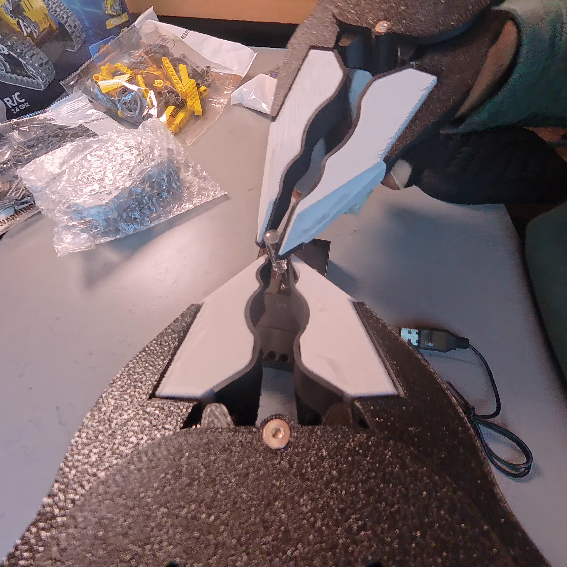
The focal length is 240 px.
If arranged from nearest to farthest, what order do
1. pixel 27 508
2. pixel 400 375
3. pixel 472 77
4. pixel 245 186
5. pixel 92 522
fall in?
1. pixel 92 522
2. pixel 400 375
3. pixel 472 77
4. pixel 27 508
5. pixel 245 186

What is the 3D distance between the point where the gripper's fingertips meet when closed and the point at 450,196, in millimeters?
211

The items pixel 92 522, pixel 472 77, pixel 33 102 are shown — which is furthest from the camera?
pixel 33 102

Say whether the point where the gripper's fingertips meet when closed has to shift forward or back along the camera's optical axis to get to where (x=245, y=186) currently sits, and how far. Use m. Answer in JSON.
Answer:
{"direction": "forward", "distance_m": 0.108}

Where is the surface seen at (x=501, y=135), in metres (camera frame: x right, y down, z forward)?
(0.249, -0.169, 0.272)

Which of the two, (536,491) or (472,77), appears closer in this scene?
(472,77)

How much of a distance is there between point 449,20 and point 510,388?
0.214 m

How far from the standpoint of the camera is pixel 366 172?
4.23 inches

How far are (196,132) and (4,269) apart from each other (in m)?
0.246

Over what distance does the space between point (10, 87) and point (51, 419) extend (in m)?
0.417

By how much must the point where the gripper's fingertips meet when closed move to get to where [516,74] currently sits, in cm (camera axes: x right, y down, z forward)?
(15.7, -12.6, 0.7)

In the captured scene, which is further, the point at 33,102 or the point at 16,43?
the point at 33,102

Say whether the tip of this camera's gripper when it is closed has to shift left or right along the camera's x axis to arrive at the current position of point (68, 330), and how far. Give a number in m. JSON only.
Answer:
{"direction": "left", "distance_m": 0.165}

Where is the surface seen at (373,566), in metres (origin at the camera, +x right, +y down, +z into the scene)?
(0.015, 0.046, 0.038)

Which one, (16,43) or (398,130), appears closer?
(398,130)

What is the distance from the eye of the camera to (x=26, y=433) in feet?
0.494

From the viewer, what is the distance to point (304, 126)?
11.9 cm

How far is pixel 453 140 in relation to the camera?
0.869 ft

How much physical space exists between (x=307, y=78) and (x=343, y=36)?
0.027 m

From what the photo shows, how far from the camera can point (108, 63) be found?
0.309m

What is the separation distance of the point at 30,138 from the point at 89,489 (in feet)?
1.268

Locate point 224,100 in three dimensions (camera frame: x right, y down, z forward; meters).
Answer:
(-0.084, -0.260, 0.338)

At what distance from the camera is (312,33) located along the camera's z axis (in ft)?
0.407

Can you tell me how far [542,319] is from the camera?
0.184 meters

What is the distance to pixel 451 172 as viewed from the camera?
24.3 cm

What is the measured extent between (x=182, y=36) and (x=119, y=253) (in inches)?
13.41

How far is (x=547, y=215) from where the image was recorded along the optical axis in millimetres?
208
